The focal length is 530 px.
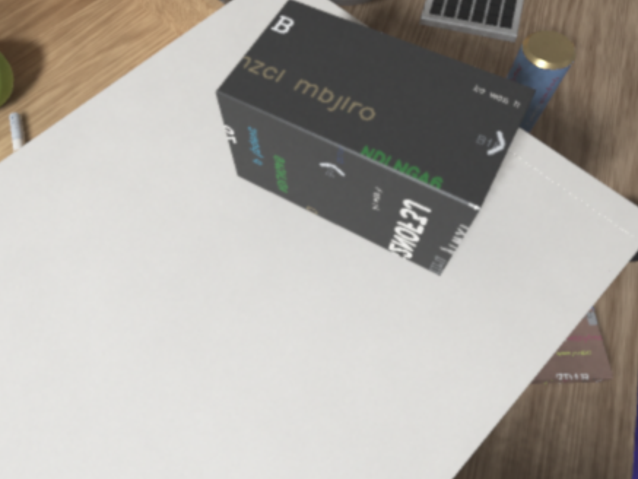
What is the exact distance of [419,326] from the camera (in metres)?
0.278

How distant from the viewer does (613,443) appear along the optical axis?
0.526 meters

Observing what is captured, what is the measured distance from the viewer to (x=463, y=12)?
2.377ft

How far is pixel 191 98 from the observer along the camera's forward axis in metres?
0.336

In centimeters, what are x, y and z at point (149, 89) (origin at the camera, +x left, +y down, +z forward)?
(11.3, -9.9, 33.9)

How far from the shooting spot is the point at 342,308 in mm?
281

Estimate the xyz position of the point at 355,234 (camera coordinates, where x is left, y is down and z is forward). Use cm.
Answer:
(-2.0, -0.3, 29.7)

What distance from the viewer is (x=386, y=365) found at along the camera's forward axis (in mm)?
270

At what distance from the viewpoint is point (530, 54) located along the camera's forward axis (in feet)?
1.785

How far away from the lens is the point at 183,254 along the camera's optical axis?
0.293 metres

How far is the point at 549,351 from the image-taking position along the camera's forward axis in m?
0.274

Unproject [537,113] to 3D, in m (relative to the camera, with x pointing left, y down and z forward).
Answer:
(-0.248, -0.144, 0.611)

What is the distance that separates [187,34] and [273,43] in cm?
13.7
